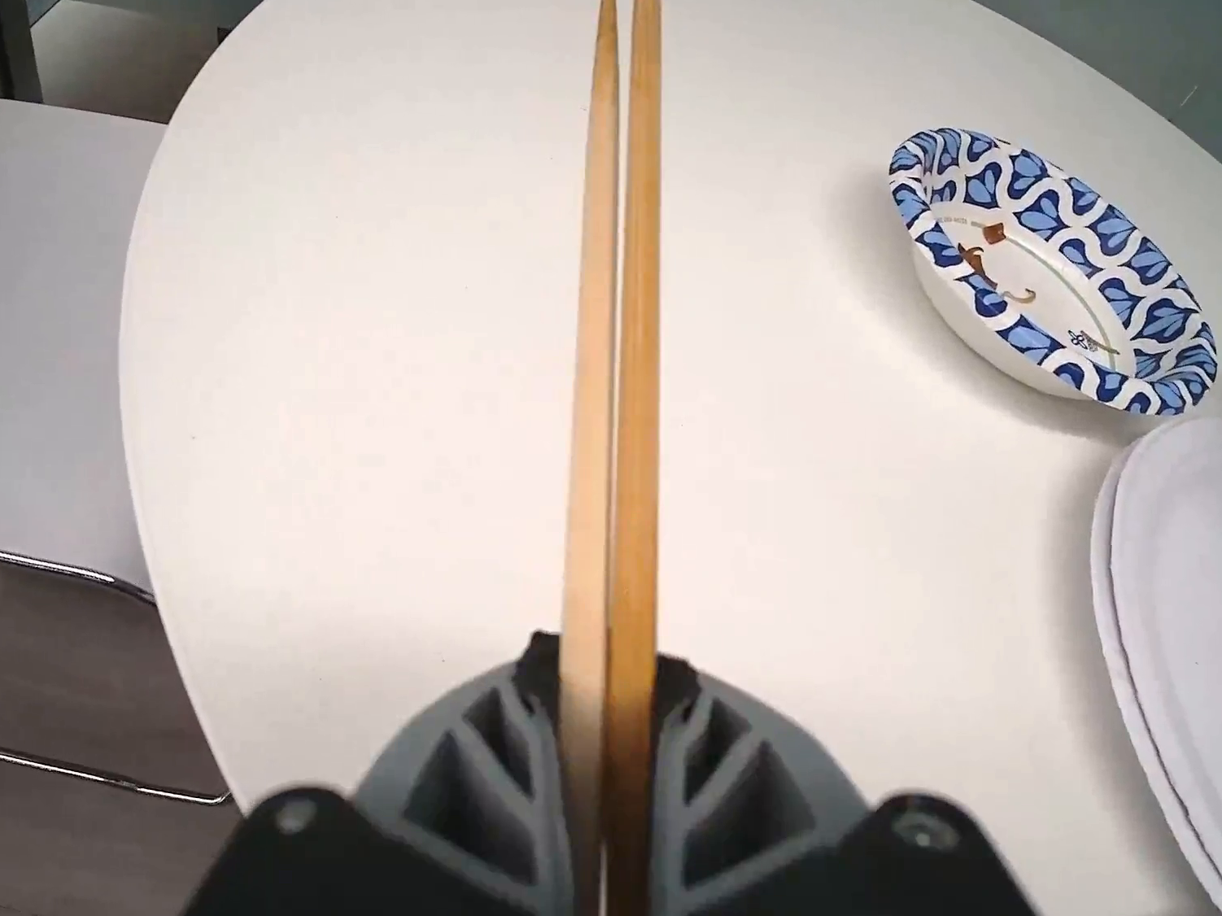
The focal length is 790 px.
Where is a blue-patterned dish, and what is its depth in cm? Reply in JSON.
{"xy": [1054, 288], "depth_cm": 41.2}
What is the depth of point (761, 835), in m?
0.089
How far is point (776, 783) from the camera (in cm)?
9.1
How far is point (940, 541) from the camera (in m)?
0.281
